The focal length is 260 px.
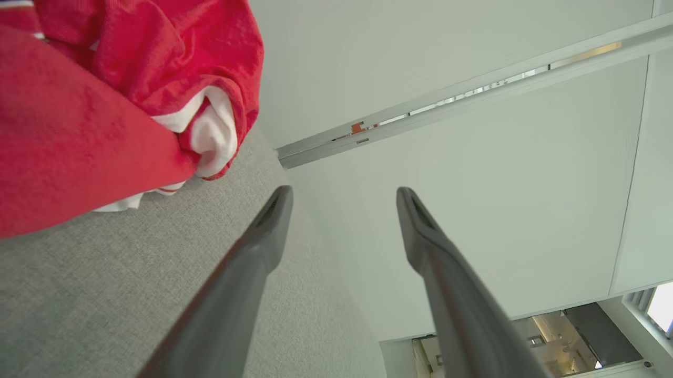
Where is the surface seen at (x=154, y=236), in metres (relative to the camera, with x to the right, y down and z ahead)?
(-0.129, 0.038, 0.178)

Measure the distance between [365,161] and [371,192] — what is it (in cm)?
10.6

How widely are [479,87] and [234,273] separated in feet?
2.394

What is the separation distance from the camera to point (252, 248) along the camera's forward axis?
0.075 m

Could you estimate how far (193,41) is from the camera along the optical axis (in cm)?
18.6

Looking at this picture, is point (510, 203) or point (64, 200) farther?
point (510, 203)

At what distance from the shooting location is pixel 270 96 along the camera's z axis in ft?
2.206

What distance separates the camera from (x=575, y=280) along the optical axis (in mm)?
922

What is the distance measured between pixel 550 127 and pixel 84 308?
2.984ft

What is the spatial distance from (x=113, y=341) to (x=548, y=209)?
1018 millimetres

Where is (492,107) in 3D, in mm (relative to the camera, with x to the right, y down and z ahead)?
(398, -192, 654)

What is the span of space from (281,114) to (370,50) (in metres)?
0.277

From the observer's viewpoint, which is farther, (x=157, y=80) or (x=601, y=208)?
(x=601, y=208)

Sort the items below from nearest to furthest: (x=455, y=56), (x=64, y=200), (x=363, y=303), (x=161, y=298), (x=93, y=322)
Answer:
(x=64, y=200), (x=93, y=322), (x=161, y=298), (x=455, y=56), (x=363, y=303)

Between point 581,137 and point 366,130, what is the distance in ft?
1.909

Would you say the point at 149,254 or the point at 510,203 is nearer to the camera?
the point at 149,254

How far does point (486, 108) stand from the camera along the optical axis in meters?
0.656

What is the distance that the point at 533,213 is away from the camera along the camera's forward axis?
0.796 metres

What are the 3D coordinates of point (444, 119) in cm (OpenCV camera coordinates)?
(28.3, -16.6, 67.8)

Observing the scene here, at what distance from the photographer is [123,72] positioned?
134 millimetres

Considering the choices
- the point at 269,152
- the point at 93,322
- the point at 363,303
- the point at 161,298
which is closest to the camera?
the point at 93,322

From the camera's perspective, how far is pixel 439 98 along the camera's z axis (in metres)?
0.653

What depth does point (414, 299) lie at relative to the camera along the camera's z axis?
3.356 feet
